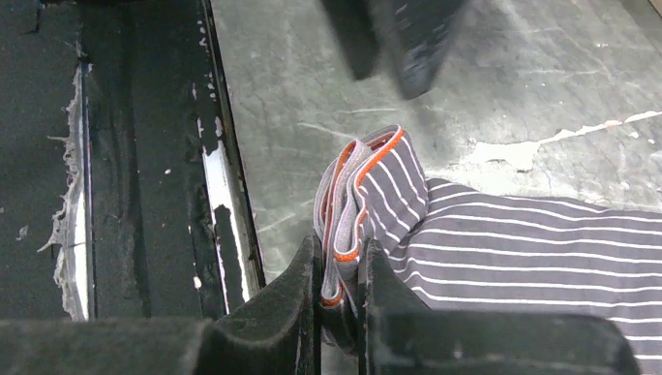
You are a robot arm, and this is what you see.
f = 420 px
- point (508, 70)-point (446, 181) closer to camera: point (446, 181)
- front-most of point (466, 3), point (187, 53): point (466, 3)
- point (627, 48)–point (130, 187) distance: 27 cm
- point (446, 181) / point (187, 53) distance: 15 cm
